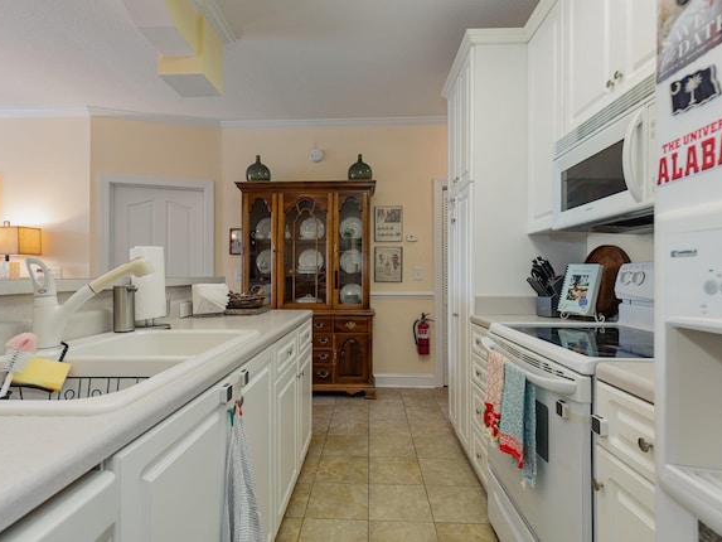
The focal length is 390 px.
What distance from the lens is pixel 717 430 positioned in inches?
23.3

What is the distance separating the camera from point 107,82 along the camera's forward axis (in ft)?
9.68

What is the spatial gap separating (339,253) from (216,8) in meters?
1.95

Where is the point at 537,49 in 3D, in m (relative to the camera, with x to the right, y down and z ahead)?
(0.88, -1.11, 1.99)

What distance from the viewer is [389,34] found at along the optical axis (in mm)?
2411

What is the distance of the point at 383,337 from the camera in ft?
12.1

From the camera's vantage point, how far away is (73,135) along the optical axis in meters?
3.44

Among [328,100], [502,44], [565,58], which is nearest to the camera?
[565,58]

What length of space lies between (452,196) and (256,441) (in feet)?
6.23

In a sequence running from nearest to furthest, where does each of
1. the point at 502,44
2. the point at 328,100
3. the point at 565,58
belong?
1. the point at 565,58
2. the point at 502,44
3. the point at 328,100

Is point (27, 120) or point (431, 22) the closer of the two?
point (431, 22)

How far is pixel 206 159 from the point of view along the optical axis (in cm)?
374

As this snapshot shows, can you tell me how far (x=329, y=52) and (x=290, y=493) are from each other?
8.55 feet

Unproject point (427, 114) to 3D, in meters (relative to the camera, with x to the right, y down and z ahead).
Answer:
(0.60, -1.44, 3.59)

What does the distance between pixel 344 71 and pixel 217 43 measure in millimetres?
900

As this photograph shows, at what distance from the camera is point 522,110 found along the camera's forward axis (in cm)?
211

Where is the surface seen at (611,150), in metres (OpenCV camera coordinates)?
(0.91, -0.44, 1.46)

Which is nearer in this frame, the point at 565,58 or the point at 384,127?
the point at 565,58

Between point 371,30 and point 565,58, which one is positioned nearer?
point 565,58

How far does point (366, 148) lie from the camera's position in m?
3.73

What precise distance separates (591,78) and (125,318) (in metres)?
2.01

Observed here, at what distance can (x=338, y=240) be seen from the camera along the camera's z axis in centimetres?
340

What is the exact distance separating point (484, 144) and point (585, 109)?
0.57 meters
